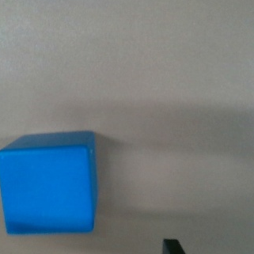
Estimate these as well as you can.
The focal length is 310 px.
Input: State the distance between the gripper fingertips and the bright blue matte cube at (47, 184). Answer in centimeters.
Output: The Euclidean distance from the gripper fingertips to the bright blue matte cube at (47, 184) is 3.7 cm.
